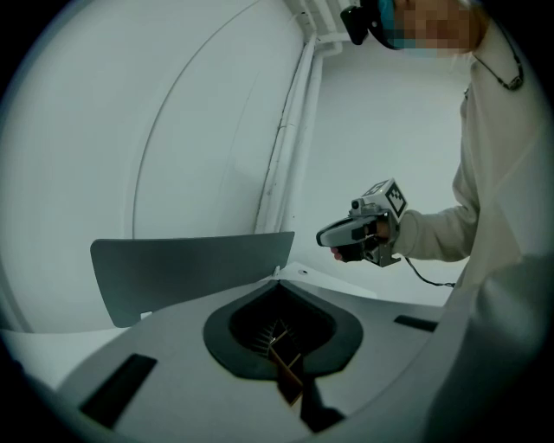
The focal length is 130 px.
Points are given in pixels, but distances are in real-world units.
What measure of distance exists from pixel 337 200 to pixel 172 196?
0.947 metres

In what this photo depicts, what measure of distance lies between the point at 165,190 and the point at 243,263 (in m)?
0.365

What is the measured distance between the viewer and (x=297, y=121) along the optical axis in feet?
1.954

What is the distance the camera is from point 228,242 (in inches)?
15.66

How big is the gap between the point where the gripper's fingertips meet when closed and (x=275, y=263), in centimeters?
62.0

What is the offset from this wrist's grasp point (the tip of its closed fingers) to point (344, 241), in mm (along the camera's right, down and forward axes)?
(101, -16, 87)

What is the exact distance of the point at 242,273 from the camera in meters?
0.498

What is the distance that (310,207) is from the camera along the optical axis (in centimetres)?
97.8

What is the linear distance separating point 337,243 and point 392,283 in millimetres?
973

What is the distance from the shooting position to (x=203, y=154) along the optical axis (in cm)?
37.4

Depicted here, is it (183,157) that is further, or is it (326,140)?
(326,140)

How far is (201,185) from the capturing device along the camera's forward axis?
1.305 feet

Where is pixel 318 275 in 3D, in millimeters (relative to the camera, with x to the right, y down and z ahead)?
(275, 387, 832)

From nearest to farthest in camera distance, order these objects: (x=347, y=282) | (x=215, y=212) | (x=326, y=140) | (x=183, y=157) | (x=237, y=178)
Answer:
1. (x=183, y=157)
2. (x=215, y=212)
3. (x=237, y=178)
4. (x=347, y=282)
5. (x=326, y=140)

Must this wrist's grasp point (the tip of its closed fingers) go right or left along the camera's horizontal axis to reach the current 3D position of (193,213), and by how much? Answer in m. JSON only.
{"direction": "left", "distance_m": 0.292}

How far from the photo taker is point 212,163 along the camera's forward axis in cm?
41.0

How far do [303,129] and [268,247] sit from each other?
774 millimetres

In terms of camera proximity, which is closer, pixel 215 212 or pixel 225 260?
pixel 225 260

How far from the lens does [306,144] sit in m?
0.770

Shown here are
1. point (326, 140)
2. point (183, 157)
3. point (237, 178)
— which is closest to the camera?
point (183, 157)

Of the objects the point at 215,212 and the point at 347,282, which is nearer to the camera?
the point at 215,212

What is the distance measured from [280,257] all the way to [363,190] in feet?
2.431

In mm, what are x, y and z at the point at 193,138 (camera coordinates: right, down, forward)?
(-262, -253, 328)

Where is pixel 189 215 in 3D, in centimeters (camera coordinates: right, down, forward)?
(-29.4, -1.1, 38.6)

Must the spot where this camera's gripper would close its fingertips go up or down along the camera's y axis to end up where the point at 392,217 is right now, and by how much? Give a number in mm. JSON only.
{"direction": "up", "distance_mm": 56}

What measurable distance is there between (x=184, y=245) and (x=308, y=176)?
3.084 ft

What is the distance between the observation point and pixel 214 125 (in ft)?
1.205
